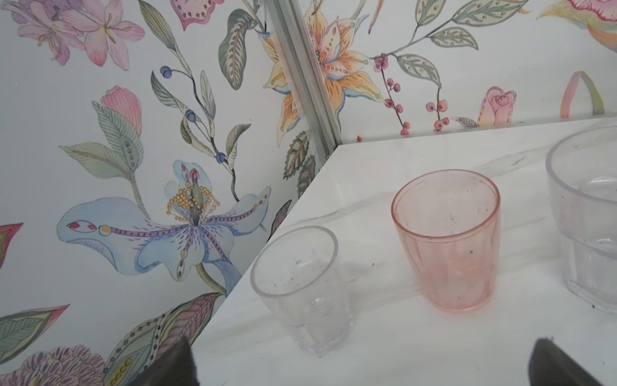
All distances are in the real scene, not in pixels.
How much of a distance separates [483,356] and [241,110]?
0.375 meters

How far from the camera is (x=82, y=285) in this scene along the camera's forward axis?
31.9cm

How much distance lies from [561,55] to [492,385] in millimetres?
392

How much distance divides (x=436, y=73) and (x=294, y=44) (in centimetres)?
21.9

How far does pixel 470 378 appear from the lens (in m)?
0.207

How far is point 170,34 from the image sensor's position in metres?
0.379

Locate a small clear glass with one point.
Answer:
(302, 287)

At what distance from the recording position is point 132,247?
35.2cm

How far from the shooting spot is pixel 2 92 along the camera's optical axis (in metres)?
0.277

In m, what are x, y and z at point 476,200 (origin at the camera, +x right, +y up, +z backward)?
(0.126, -0.005, -0.240)

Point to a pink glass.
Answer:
(447, 240)

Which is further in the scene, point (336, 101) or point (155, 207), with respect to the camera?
point (336, 101)

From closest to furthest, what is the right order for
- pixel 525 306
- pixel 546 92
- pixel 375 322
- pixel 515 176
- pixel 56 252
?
pixel 525 306 → pixel 375 322 → pixel 56 252 → pixel 515 176 → pixel 546 92

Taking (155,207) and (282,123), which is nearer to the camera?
(155,207)

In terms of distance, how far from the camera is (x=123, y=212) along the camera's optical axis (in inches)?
13.60

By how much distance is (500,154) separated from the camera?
0.375 metres

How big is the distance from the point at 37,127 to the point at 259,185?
24.3 centimetres

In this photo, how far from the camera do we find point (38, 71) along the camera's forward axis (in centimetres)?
29.3

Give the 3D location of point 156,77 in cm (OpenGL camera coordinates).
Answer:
(-15.0, 11.0, -36.8)
